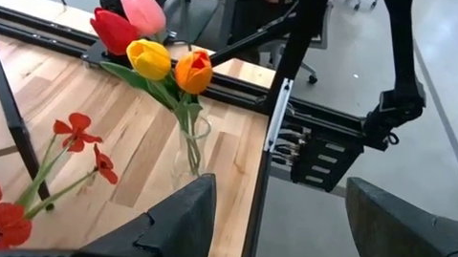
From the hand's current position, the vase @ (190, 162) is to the left.
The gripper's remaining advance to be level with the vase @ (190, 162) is 37 cm.
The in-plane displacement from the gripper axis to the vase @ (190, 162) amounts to 12 cm left and 16 cm down.
